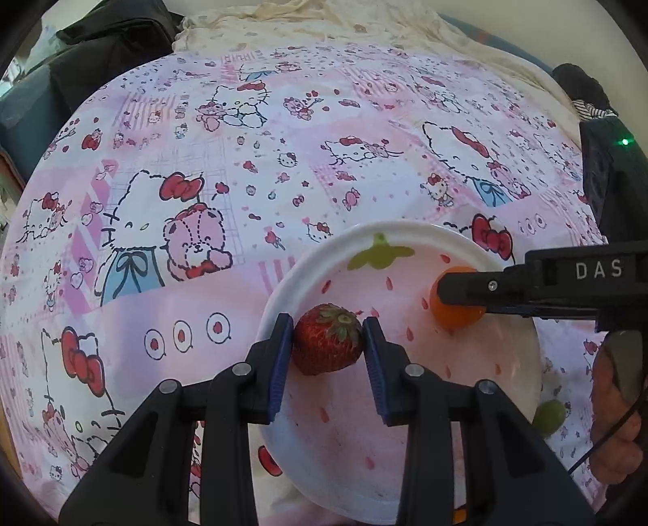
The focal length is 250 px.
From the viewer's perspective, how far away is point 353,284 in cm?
16.0

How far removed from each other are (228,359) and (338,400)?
67 mm

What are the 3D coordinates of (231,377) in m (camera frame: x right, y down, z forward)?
(-0.030, 0.038, 0.070)

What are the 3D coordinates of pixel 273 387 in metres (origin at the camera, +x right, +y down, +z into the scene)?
(-0.017, 0.042, 0.072)

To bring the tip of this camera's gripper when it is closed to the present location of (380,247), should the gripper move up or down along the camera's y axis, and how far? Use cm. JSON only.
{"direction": "up", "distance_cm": 4.3}

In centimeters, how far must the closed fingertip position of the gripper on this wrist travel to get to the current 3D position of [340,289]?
3.2

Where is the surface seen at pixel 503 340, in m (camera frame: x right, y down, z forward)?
(0.135, 0.062, 0.148)

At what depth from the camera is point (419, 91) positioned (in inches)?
12.32

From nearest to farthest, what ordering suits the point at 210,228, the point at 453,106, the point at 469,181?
the point at 210,228 < the point at 469,181 < the point at 453,106

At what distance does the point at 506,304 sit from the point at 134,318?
20.9cm

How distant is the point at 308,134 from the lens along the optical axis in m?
0.23

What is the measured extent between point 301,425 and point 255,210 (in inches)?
5.60

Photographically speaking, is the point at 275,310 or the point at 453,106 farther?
the point at 453,106

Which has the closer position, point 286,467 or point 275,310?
point 286,467

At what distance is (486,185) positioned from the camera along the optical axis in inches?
8.49

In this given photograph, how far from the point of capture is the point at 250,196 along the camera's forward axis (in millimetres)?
178

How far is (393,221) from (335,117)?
0.17 m

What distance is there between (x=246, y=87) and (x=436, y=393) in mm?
387

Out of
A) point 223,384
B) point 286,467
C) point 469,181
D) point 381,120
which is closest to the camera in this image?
point 223,384

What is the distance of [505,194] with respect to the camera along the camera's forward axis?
0.693 ft

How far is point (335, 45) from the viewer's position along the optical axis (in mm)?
480

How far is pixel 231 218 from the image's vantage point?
0.529 feet

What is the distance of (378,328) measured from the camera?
10.4 centimetres

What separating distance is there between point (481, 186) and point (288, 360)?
0.24 m

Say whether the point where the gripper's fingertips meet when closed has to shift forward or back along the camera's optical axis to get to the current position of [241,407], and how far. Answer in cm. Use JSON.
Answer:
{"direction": "back", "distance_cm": 7.0}

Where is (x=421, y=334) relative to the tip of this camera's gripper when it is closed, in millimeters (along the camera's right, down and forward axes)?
(65, 16, 25)

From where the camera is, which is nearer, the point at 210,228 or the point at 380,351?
the point at 380,351
